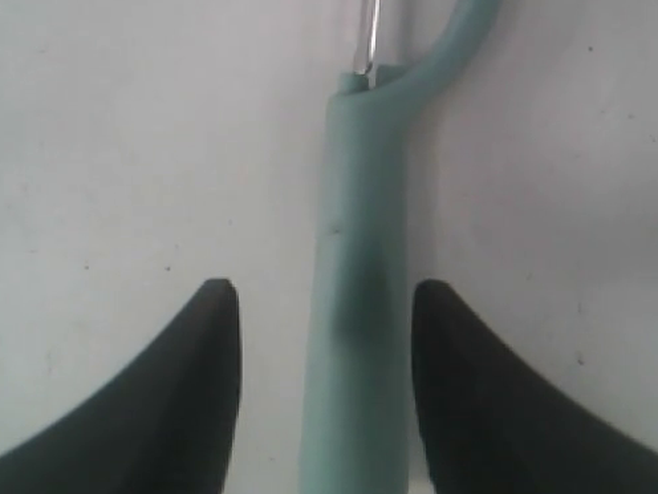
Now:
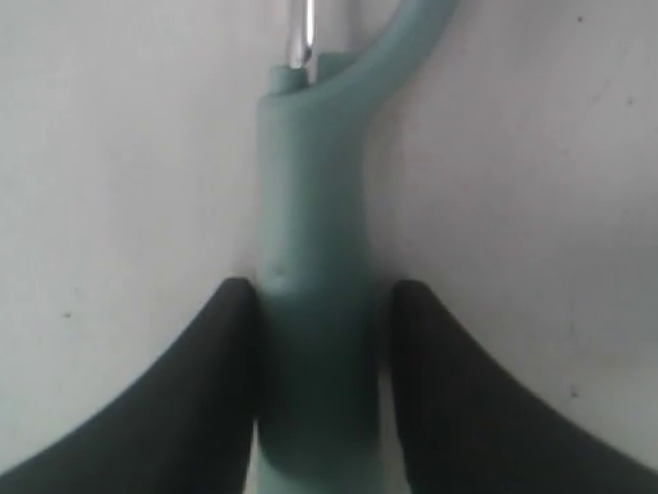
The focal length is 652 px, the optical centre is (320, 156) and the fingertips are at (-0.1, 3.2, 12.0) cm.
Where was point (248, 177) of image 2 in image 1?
[314, 166]
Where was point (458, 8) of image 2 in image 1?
[489, 38]
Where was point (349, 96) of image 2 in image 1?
[400, 98]
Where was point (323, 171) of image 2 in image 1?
[376, 156]
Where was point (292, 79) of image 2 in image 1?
[356, 82]
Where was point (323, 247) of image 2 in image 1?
[372, 219]
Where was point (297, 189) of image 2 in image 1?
[356, 170]
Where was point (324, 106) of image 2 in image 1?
[381, 105]
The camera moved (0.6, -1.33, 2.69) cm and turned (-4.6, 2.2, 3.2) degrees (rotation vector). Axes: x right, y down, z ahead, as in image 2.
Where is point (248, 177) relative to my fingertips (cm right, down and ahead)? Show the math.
Match in image 1: (314, 166)
Lens distortion: small
Without the rotation = (314, 166) rotated by (4.6, -2.2, -3.2) degrees = (288, 115)
Disparity in y = 115 - 177 = -62 px
Pixels from centre = 115 - 156 = -41 px
Depth = (focal length × move down - pixels from centre × move ahead) / disparity = (652 × (-1.33) - (-41) × 2.69) / (-62) = (-867.16 - (-110.29)) / (-62) = -756.87 / (-62) = 12.2 cm
Right of the camera = (x - centre x) × depth / focal length = (248 - 320) × 12.2 / 652 = -1.3 cm
Down from the camera = (y - centre y) × depth / focal length = (177 - 156) × 12.2 / 652 = 0.4 cm
Offset = (right, down, depth) - fingertips = (-1.3, 0.4, 12.2) - (-0.1, 3.2, 12.0) = (-1.2, -2.8, 0.2) cm
Between the fingers? no
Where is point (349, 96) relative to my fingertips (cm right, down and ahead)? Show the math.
Match in image 1: (400, 98)
Lens distortion: small
Without the rotation = (400, 98) rotated by (4.6, -2.2, -3.2) degrees = (371, 41)
Disparity in y = 41 - 96 = -55 px
Pixels from centre = 41 - 156 = -115 px
Depth = (focal length × move down - pixels from centre × move ahead) / disparity = (652 × (-1.33) - (-115) × 2.69) / (-55) = (-867.16 - (-309.35)) / (-55) = -557.81 / (-55) = 10.1 cm
Right of the camera = (x - centre x) × depth / focal length = (349 - 320) × 10.1 / 652 = 0.4 cm
Down from the camera = (y - centre y) × depth / focal length = (96 - 156) × 10.1 / 652 = -0.9 cm
Offset = (right, down, depth) - fingertips = (0.4, -0.9, 10.1) - (-0.1, 3.2, 12.0) = (0.5, -4.1, -1.9) cm
Between the fingers? no
